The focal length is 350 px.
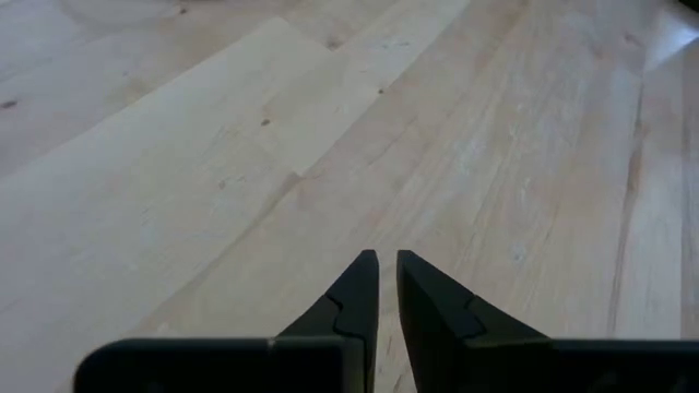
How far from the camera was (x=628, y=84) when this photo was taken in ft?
1.117

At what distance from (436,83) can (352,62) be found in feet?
0.213

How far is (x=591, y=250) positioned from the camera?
0.224 metres

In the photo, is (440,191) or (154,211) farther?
(440,191)

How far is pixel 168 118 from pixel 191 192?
0.156 ft

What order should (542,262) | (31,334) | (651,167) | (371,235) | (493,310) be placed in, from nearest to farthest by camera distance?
(493,310), (31,334), (371,235), (542,262), (651,167)

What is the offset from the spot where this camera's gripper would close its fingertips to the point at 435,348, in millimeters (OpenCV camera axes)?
(7, 11, -38)

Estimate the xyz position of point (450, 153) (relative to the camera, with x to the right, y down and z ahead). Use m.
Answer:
(0.065, -0.031, 0.233)

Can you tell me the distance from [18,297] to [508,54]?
360mm

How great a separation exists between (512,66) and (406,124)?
13.9 centimetres

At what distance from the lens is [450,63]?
0.280m

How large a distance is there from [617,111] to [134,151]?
0.375m

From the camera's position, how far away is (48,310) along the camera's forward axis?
0.136m

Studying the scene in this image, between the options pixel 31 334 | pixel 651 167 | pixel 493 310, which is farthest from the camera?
pixel 651 167

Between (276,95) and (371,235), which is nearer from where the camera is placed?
(371,235)

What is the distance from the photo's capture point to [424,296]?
0.077 meters

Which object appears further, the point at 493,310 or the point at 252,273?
the point at 252,273

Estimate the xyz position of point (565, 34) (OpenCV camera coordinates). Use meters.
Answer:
(0.217, -0.169, 0.356)

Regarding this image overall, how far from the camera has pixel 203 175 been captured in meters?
0.179

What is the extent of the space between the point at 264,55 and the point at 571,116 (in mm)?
247

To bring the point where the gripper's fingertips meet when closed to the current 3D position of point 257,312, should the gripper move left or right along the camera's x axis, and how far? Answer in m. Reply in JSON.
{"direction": "left", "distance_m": 0.052}

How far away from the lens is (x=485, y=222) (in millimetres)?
213

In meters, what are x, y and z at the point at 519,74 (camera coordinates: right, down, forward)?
(0.142, -0.107, 0.298)

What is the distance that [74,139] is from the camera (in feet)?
0.559

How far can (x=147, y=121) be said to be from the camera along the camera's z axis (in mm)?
185

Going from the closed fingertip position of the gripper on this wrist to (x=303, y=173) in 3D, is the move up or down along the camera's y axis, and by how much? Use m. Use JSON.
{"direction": "up", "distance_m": 0.034}

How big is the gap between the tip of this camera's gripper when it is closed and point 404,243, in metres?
0.084
